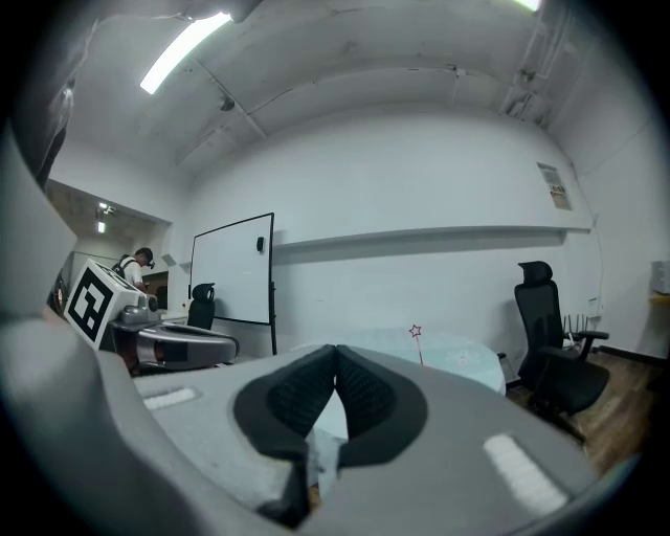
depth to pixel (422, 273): 115.7 cm
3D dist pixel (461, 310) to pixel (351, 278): 93.4 cm
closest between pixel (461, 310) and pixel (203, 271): pixel (461, 310)
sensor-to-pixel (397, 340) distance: 87.0 cm
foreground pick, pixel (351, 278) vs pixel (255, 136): pixel (351, 278)
